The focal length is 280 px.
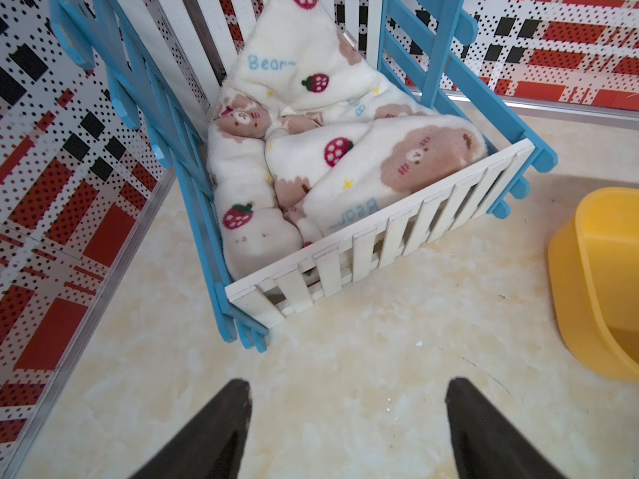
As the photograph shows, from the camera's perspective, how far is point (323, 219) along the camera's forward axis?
0.887 feet

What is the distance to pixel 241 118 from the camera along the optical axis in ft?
1.063

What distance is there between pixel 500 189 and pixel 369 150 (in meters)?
0.139

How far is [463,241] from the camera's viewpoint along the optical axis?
0.297 meters

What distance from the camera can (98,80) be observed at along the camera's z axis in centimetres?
33.3

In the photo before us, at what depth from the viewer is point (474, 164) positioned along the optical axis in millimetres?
226

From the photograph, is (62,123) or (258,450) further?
(62,123)

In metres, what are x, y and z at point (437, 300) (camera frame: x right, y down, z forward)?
(0.123, 0.059, 0.274)

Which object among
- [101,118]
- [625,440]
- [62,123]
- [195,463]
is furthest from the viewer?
[101,118]

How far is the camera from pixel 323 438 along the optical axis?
0.239 meters

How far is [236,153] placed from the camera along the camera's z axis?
1.028 ft

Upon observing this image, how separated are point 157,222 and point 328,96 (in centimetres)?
25.3

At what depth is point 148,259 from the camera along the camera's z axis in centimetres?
32.9

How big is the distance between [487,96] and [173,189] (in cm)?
36.8

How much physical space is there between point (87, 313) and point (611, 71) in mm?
761

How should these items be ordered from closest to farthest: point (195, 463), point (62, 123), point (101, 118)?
1. point (195, 463)
2. point (62, 123)
3. point (101, 118)

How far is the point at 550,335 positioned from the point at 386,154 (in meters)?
0.229

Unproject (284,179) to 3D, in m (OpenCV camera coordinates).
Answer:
(-0.036, -0.061, 0.307)

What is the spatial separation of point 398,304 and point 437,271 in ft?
0.179

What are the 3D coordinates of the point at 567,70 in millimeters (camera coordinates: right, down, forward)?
(361, -231, 368)

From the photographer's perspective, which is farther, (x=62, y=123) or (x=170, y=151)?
(x=62, y=123)

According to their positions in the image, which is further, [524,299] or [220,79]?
[220,79]

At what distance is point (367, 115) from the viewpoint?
0.333 meters
